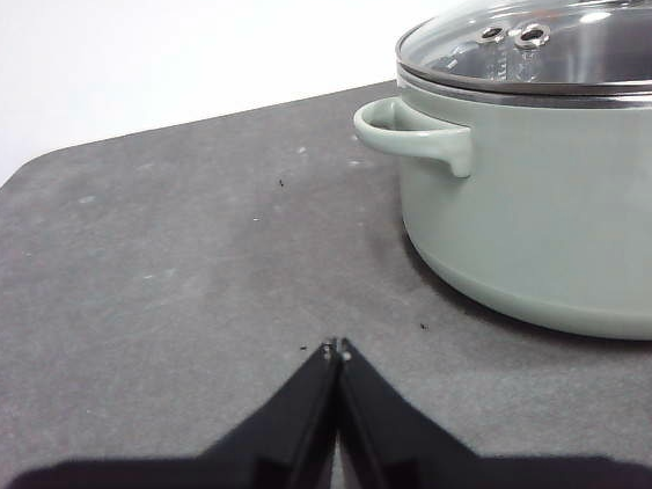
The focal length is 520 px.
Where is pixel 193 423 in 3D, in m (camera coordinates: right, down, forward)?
(-0.069, 0.094, 0.277)

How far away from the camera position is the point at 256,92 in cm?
75.5

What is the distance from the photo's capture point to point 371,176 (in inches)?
19.57

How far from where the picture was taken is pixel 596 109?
0.202 meters

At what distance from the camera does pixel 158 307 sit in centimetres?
37.3

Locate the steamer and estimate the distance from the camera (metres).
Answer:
(561, 213), 0.228 metres

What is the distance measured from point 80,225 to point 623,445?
18.87 inches

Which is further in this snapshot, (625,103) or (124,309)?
(124,309)

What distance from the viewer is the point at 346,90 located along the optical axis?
2.462ft

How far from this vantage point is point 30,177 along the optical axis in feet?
2.194

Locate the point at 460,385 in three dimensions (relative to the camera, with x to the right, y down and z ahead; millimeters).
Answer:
(69, 72, 267)

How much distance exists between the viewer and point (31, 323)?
383mm

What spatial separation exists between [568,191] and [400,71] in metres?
0.114

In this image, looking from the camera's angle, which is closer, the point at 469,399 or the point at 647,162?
the point at 647,162

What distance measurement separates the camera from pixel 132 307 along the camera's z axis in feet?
1.242

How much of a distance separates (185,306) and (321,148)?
0.910 feet

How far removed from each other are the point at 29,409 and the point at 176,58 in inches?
21.01

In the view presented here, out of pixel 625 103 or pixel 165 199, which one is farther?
pixel 165 199
